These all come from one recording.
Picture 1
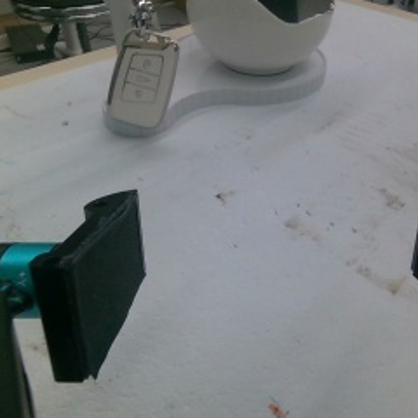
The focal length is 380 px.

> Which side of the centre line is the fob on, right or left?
Left.
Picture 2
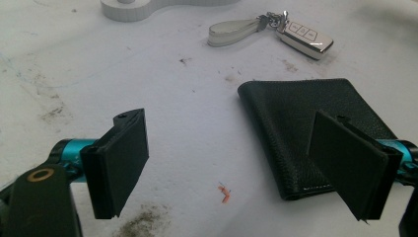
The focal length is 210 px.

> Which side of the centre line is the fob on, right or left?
Right.
